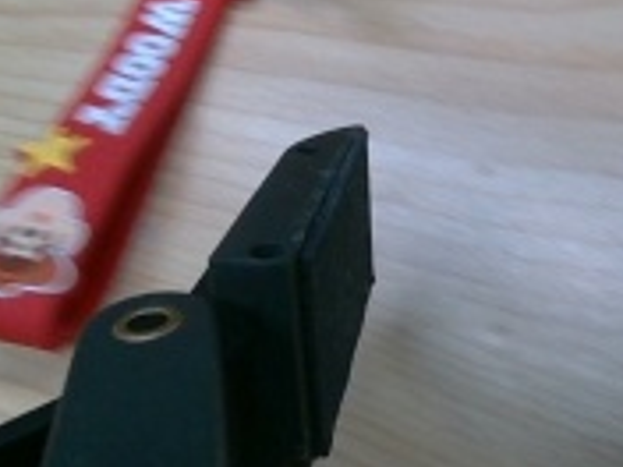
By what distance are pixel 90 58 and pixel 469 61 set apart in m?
0.070

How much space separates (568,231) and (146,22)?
0.273 ft

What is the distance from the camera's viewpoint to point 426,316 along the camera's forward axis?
0.381 ft

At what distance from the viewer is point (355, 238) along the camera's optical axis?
0.303 feet

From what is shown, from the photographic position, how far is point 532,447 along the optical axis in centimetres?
10.5

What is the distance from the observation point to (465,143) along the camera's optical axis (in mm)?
126

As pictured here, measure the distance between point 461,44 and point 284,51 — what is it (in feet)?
0.106

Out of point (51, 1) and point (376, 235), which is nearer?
point (376, 235)

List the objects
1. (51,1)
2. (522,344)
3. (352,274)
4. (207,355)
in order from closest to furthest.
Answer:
(207,355), (352,274), (522,344), (51,1)

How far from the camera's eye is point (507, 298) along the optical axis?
11.4 cm

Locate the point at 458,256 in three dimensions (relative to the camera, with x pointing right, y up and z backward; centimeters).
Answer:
(2.3, -0.4, -11.8)

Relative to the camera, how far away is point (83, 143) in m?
0.129

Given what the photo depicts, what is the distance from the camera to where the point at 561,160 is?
0.120 metres

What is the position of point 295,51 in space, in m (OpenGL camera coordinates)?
(-0.003, 0.033, -0.141)

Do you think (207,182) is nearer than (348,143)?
No

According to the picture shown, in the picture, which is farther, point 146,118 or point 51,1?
point 51,1

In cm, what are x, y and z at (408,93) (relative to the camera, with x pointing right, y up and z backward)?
(1.7, 2.4, -13.2)

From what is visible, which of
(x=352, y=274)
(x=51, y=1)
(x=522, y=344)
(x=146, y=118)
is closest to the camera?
(x=352, y=274)

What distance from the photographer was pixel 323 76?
13.8cm

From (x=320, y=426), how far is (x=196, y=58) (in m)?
0.081

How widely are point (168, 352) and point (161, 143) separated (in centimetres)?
7.7

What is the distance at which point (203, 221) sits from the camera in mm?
131

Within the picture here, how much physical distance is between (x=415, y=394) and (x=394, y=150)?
40 mm
